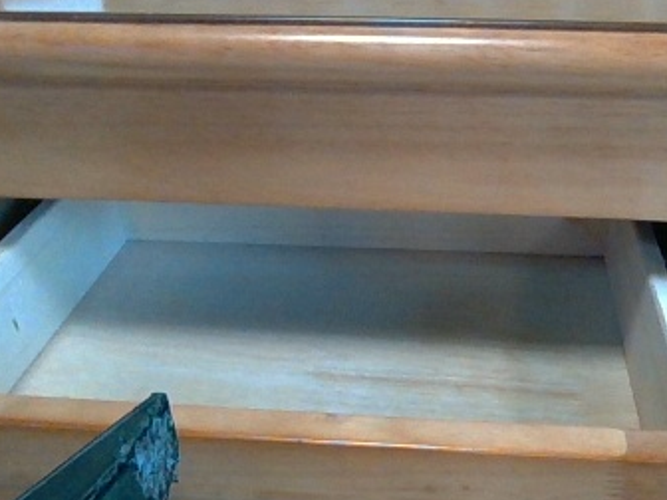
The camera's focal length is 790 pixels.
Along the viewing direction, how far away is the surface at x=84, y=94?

Approximately 36.3 cm

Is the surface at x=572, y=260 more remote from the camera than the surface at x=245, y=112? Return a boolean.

True

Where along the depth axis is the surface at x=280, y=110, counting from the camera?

Approximately 35.0 cm

